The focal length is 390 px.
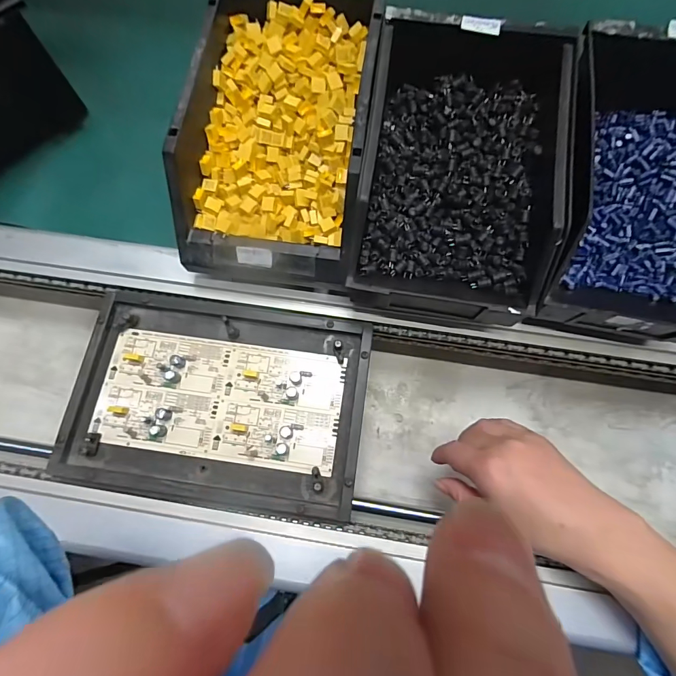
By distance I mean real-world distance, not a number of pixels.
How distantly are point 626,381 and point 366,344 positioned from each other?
0.28 metres

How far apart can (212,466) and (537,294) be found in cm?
30.0

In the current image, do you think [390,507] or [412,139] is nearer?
[412,139]

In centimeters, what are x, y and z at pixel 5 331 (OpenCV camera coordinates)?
(-42.1, -0.8, 49.4)

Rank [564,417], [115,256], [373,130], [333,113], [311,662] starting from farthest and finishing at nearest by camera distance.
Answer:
[564,417], [115,256], [333,113], [373,130], [311,662]

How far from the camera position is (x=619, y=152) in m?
0.35

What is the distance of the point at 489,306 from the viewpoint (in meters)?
0.30

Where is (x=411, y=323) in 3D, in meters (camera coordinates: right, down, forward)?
(0.071, -0.014, 0.374)

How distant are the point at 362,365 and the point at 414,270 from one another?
0.10m

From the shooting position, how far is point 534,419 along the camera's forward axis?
45.3cm

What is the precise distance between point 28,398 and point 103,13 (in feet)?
1.62

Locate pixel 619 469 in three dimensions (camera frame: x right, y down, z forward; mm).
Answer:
(314, 147, 438)

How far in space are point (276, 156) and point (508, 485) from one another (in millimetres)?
331

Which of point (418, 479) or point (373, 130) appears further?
point (418, 479)

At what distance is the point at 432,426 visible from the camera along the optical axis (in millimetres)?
449

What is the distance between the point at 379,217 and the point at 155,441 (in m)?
0.27

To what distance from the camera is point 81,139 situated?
439 millimetres

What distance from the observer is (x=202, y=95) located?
12.92 inches

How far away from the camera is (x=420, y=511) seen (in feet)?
1.37

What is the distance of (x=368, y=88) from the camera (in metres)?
0.30

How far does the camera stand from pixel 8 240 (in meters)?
0.40

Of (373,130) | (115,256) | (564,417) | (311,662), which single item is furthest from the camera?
(564,417)
